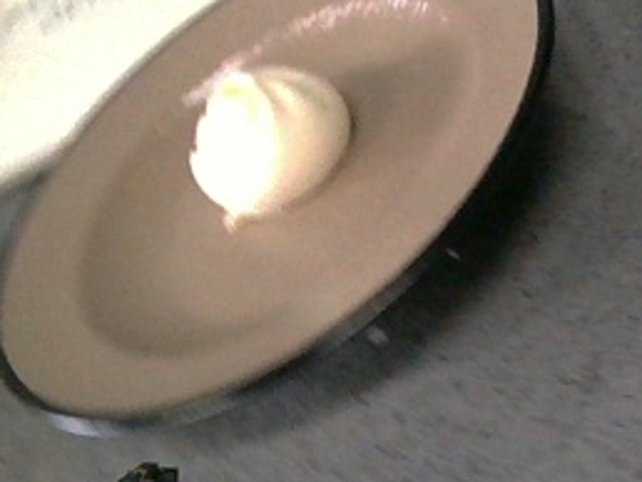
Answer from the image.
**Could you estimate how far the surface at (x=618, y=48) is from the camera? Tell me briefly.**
Roughly 34.6 cm.

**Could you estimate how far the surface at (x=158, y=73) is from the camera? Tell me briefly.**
Roughly 43.2 cm.

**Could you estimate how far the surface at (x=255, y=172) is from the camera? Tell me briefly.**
Roughly 34.2 cm.

